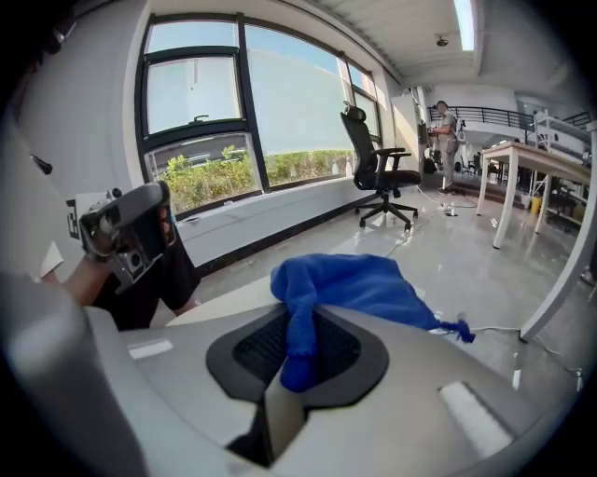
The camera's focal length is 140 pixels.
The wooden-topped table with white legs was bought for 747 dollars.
[request] What distance separates the spot at x=255, y=199 from the camera?
[reply] Approximately 103.7 cm.
[request] Where along the depth axis is the office chair at pixel x=382, y=177, counting from the camera?
[reply] Approximately 91.7 cm.
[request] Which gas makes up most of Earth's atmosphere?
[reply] Nitrogen
[request] Distance of the office chair at pixel x=382, y=177 relative to the spot at x=419, y=277?
[reply] Approximately 72.4 cm.
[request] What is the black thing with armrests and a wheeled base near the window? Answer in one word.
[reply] Chair
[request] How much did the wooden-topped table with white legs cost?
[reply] 747 dollars
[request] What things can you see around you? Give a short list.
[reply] Blue cloth, office chair, table, windows, bushes, people, railing
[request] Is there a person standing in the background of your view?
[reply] Yes, there is.
